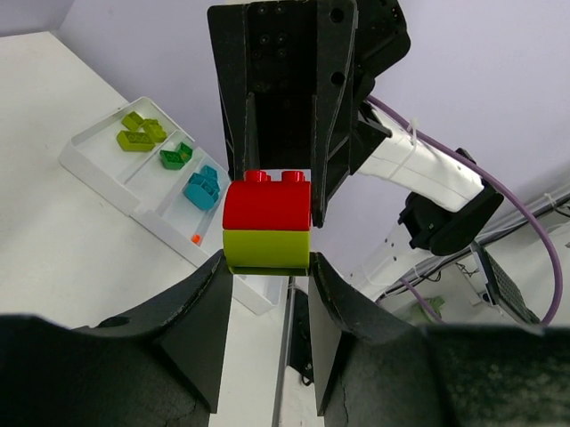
### Can you tell how far pixel (451, 228) is from the camera?
Options: 1607 millimetres | 451 millimetres | 852 millimetres
451 millimetres

### How far is the joined red brick seen at (267, 205) from me, looking through this camera?
Options: 72 millimetres | 126 millimetres | 382 millimetres | 219 millimetres
126 millimetres

### Looking at this photo, what's the depth of the lime brick seen at (266, 249)?
Options: 75 millimetres | 126 millimetres
126 millimetres

### Pixel (328, 137) or pixel (57, 16): which one is farther away from the camera?
Options: pixel (328, 137) | pixel (57, 16)
pixel (57, 16)

### the depth at pixel (472, 169)?
Options: 204 millimetres | 429 millimetres
429 millimetres

### Please report the distance between the lens and pixel (445, 220).
Options: 1463 millimetres | 458 millimetres | 818 millimetres | 2616 millimetres
458 millimetres

### how far is pixel (455, 72) from the lime brick seen at (266, 249) in real life
Options: 1376 millimetres | 729 millimetres
729 millimetres

### what depth is pixel (455, 72) at
Options: 690 millimetres | 353 millimetres | 181 millimetres
690 millimetres

